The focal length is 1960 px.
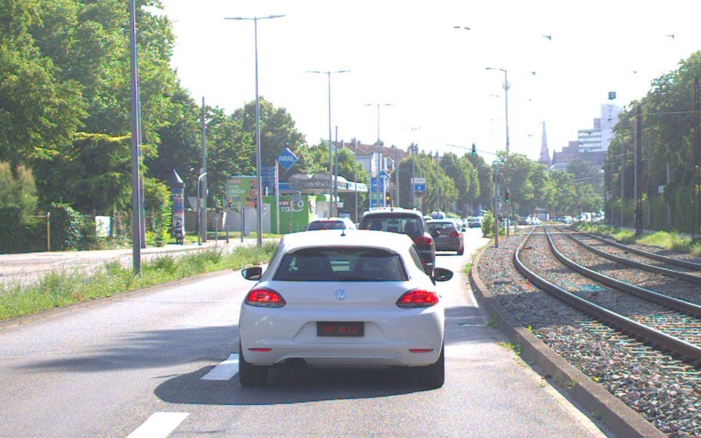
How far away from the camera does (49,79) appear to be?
74199 millimetres

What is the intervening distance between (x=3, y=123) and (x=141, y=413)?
6050 cm

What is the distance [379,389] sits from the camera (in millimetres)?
16200

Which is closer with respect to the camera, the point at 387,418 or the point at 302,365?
the point at 387,418

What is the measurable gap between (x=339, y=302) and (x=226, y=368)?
2.45 meters

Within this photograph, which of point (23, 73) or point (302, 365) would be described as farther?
point (23, 73)

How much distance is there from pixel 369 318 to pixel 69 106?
63.2m

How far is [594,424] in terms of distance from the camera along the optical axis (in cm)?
1336

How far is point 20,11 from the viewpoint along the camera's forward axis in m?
78.4

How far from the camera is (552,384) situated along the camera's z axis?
16317 millimetres

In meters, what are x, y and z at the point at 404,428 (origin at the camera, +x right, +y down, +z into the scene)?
(0.36, 1.40, 13.18)

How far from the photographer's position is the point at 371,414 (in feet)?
46.2

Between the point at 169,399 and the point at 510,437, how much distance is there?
3302 mm

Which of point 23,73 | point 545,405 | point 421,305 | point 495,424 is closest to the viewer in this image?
point 495,424

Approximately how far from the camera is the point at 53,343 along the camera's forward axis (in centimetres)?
2157

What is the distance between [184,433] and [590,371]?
4431 millimetres

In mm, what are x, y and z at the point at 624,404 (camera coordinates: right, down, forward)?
(1908, 1285, 13620)

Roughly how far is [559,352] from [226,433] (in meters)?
6.98

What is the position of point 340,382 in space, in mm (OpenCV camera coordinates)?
(-83, 1375, 16620)

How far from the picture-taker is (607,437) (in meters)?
12.5

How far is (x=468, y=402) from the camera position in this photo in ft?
50.0

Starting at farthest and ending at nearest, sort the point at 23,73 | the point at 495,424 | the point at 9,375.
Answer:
1. the point at 23,73
2. the point at 9,375
3. the point at 495,424

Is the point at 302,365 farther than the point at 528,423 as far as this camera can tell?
Yes
